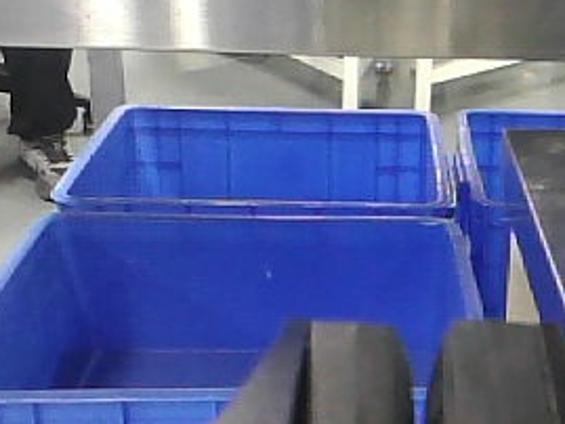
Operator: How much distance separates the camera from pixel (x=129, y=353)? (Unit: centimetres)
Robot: 107.4 cm
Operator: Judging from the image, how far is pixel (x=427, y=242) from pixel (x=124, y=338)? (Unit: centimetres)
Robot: 32.2 cm
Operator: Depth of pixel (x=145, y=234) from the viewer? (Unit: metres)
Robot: 1.043 m
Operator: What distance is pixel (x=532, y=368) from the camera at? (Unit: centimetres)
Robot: 10.4 cm
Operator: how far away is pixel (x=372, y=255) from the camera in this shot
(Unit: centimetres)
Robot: 107.4 cm
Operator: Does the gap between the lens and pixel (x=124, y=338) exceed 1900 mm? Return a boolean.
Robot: False
